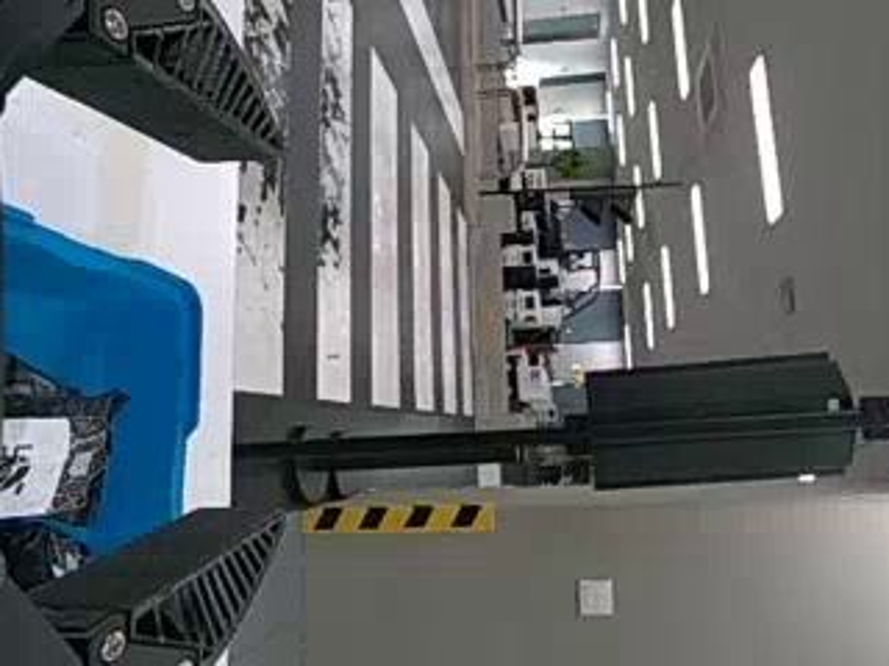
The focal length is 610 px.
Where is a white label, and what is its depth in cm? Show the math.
Position in the image: (37, 437)
Opposite edges: (31, 513), (37, 419)
Apparent size = sqrt((37 - 31)^2 + (513 - 419)^2) = 94 px
Physical size ≈ 5.3 cm
Depth = focal length * physical size / apparent size = 610 * 5.3 / 94 = 34.4 cm
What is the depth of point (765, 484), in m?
2.513
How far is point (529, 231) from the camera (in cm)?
868.2
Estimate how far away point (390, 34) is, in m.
4.256
